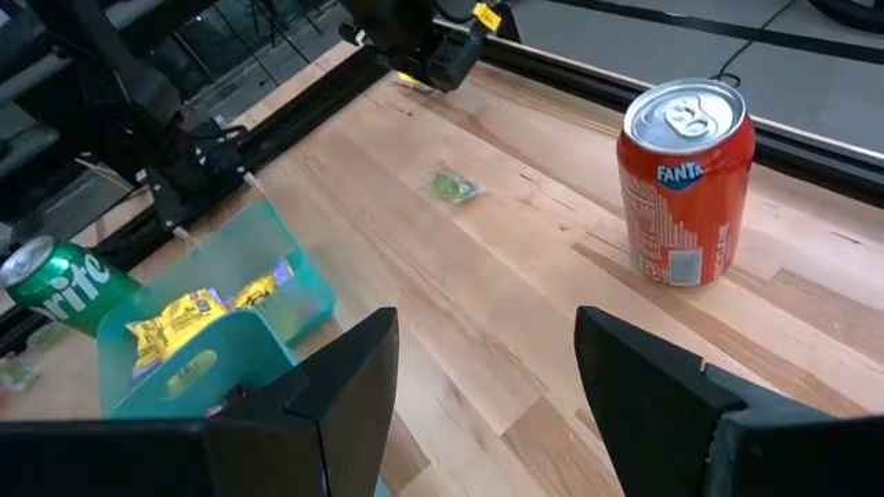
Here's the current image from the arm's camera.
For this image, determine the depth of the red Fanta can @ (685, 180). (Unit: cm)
Somewhere near 21.8 centimeters.
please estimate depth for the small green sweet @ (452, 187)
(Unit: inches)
17.3 inches from the camera.
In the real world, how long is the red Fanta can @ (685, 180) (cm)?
Estimated 12.7 centimeters.
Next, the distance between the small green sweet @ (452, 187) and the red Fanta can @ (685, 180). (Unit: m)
About 0.249 meters, straight-line.
